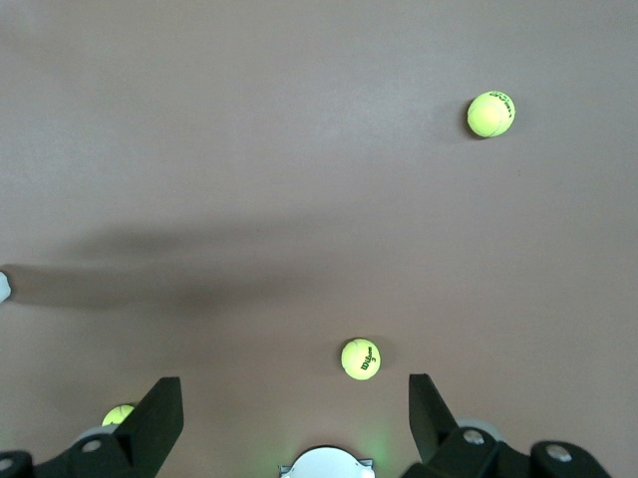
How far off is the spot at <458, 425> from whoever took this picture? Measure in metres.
0.116 metres
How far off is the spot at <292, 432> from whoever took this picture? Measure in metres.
0.750 metres
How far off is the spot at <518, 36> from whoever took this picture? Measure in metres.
0.587 metres
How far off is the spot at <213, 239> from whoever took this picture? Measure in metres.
0.666 metres
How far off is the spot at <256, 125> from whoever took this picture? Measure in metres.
0.623 metres
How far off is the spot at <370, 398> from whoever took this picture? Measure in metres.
0.731 metres
